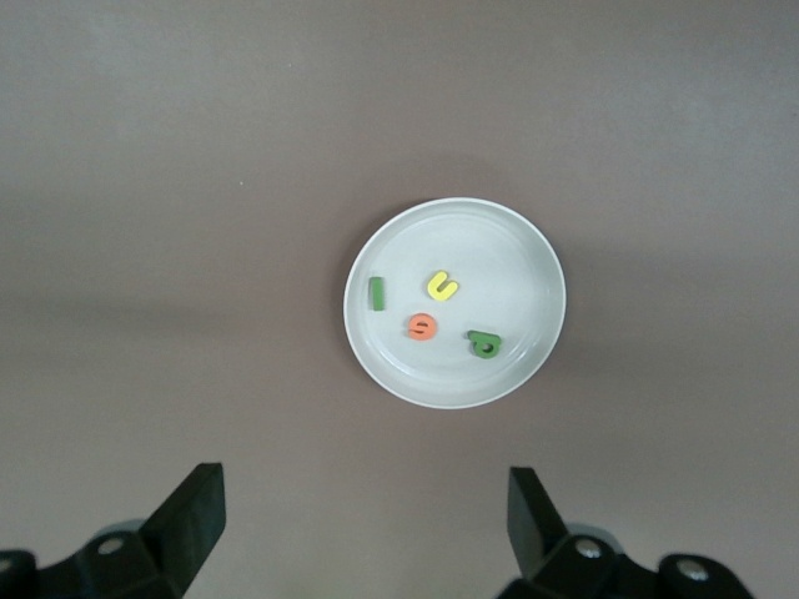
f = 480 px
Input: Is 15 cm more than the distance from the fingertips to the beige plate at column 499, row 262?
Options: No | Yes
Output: No
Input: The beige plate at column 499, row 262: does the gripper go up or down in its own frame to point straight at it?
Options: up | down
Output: up
